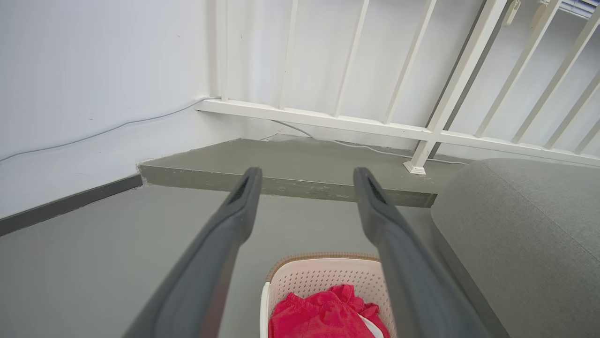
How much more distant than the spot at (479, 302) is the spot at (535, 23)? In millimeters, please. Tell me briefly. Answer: 226 millimeters behind.
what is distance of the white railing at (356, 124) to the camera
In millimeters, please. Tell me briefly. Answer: The depth is 798 millimeters.
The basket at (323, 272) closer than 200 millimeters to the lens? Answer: no
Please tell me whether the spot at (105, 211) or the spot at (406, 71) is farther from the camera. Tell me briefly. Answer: It would be the spot at (406, 71).
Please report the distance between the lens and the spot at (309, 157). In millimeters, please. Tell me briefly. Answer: Approximately 893 millimeters.
